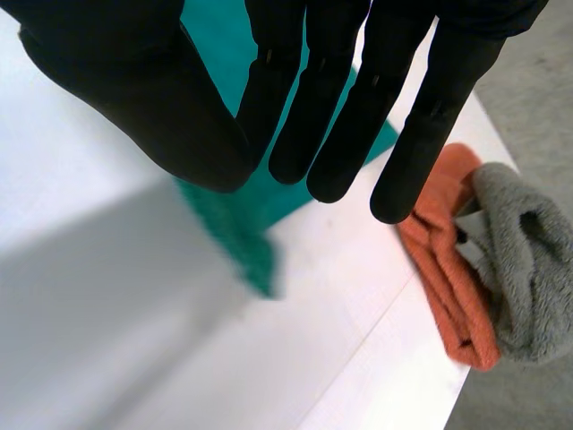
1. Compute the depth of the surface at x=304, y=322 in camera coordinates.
It's roughly 28.6 cm from the lens.
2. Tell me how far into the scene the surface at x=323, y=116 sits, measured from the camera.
It's 14.0 cm away.
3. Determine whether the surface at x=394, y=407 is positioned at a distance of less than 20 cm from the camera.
no
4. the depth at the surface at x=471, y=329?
Maybe 34.4 cm.
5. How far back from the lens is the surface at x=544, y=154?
The surface at x=544, y=154 sits about 62.8 cm away.
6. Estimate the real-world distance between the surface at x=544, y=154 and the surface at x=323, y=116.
Estimated: 67.0 cm.
